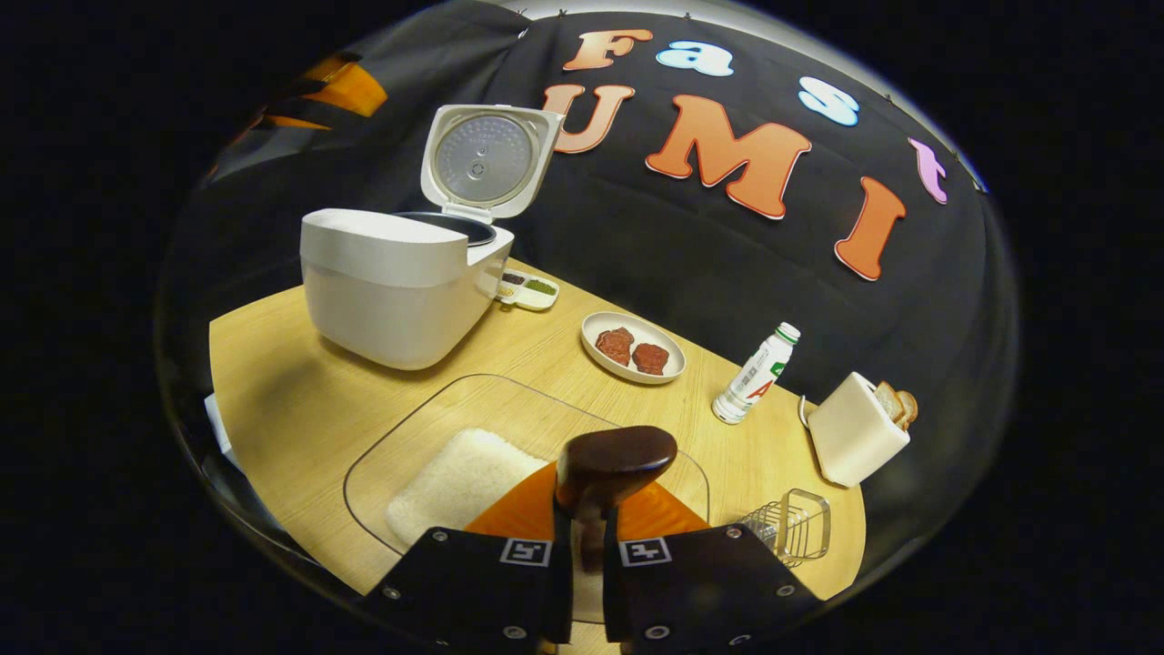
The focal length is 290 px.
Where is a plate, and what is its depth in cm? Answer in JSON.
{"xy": [604, 321], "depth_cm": 58.0}
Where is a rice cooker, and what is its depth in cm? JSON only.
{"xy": [382, 257], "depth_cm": 18.4}
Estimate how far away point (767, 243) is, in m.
0.557
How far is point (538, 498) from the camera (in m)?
0.101
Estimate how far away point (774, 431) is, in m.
0.416
